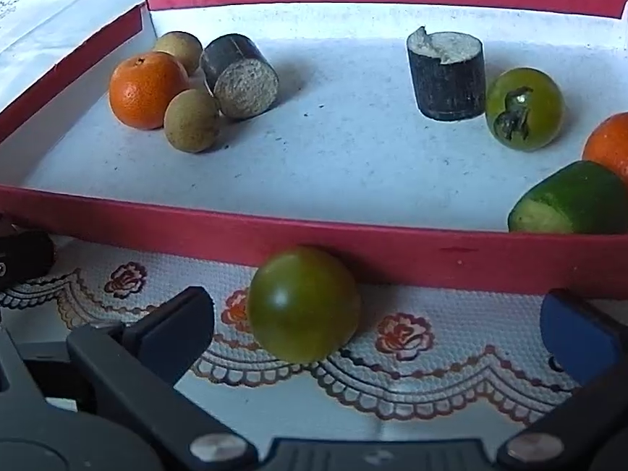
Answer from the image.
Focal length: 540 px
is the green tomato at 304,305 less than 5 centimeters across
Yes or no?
yes
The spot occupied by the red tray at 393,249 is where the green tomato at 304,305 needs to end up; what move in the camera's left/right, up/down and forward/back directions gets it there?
right: 2.4 centimeters; up: 1.3 centimeters; forward: 1.4 centimeters
